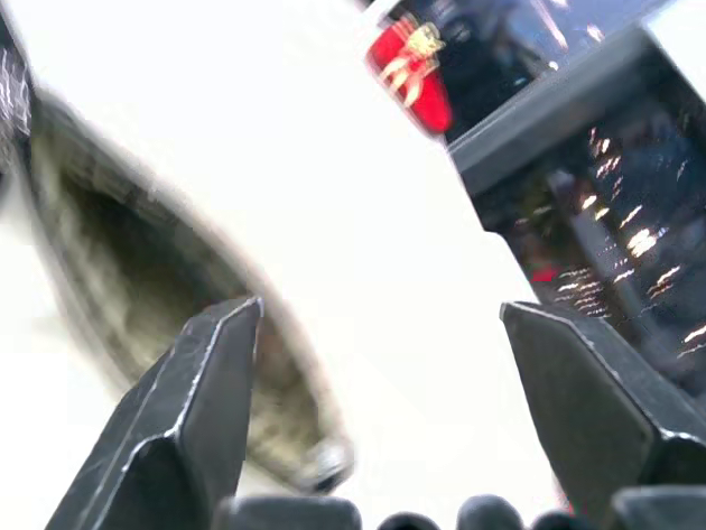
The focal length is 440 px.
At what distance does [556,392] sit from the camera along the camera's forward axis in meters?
0.080

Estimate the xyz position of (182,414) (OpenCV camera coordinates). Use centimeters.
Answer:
(-2.3, 2.0, 6.0)

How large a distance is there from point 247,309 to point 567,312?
0.208 ft

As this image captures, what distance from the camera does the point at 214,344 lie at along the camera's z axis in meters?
0.073

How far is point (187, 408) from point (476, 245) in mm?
584

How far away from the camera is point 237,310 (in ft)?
0.287

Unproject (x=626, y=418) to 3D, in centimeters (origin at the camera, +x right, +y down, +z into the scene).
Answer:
(3.9, 2.2, 6.2)

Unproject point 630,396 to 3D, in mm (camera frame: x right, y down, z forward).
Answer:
(39, 19, 63)

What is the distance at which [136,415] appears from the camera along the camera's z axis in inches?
2.41

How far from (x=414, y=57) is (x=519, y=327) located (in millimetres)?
710

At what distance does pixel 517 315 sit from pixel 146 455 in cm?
7.7

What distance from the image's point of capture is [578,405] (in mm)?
73

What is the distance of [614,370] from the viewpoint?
2.62 inches

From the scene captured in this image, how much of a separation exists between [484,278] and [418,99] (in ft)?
1.152

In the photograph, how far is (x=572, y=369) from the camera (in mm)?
75

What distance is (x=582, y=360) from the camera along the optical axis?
7.2cm

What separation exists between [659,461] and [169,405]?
6.7cm

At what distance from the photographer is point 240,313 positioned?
0.088 meters
